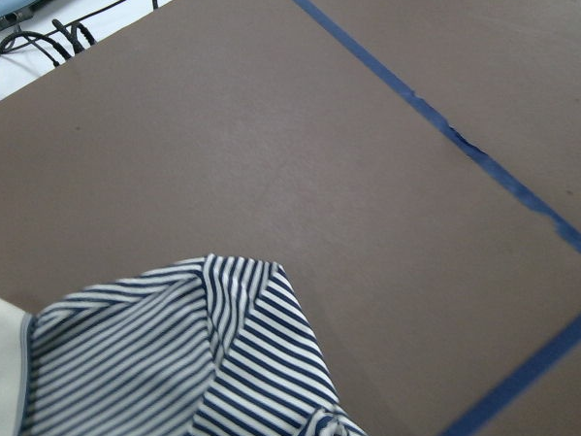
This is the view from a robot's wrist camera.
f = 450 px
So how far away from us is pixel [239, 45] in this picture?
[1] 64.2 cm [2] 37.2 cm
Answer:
2
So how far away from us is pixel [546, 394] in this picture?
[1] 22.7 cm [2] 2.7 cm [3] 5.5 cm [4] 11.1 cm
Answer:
1
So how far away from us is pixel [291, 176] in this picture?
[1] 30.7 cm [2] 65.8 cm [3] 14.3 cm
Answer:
1
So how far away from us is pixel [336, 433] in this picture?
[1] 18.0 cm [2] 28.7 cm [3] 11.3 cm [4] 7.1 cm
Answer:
1
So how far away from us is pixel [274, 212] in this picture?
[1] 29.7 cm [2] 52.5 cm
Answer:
1
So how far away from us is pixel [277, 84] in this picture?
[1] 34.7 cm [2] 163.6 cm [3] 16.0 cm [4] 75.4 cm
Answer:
1
